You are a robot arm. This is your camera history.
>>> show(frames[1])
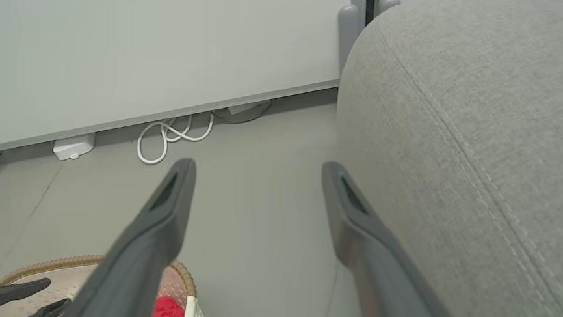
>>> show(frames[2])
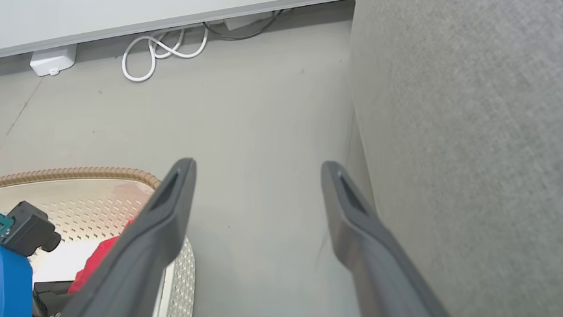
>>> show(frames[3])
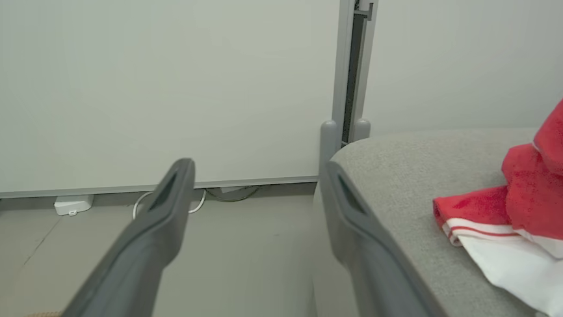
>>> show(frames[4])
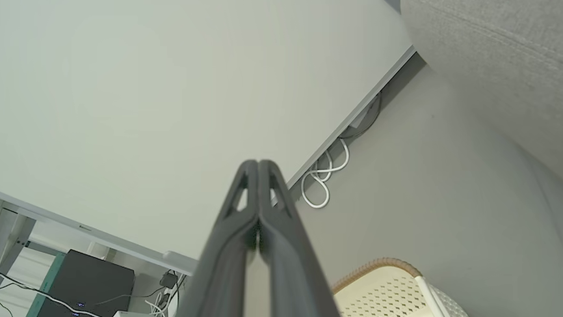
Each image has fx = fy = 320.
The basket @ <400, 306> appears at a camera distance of 517mm.
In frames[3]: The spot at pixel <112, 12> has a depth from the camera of 602mm.
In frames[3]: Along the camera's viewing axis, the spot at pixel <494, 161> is 393mm out.
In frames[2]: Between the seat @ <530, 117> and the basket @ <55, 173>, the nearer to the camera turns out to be the seat.
